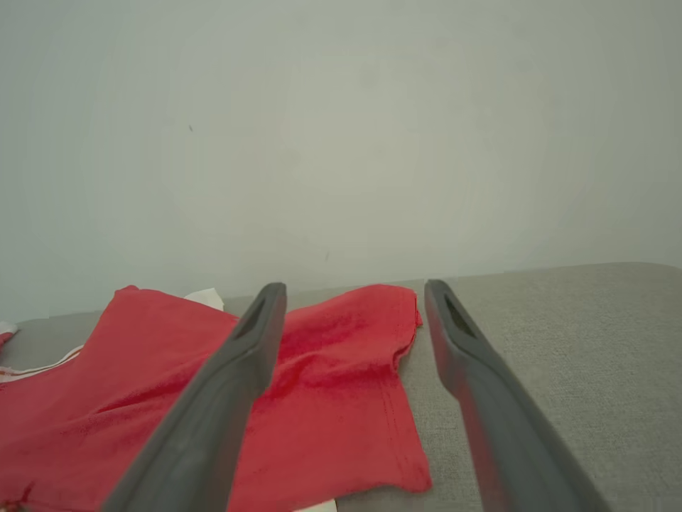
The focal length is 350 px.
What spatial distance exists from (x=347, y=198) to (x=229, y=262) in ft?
0.843

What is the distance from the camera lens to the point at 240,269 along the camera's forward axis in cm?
67.7

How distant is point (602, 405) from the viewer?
21.6 cm

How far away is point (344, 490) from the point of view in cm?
19.4

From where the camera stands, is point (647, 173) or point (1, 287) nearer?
point (647, 173)

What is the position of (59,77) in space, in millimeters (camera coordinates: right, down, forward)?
(-472, -299, 622)

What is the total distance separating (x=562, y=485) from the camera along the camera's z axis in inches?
1.90

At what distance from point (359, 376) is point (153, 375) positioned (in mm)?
190

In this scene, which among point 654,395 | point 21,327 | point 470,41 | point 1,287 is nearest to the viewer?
point 654,395

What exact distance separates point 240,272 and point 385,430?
1.673ft

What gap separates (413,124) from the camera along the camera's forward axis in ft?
1.801

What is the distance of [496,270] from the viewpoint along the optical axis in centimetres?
59.9

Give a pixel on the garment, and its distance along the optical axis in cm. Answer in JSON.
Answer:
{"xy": [311, 397], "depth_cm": 26.5}

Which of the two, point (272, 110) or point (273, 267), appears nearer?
point (272, 110)

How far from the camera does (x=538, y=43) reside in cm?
48.7

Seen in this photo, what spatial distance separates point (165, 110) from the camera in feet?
1.995

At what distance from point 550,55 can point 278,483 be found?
0.615 m

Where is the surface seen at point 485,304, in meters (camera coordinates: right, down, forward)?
(0.159, 0.053, 0.365)
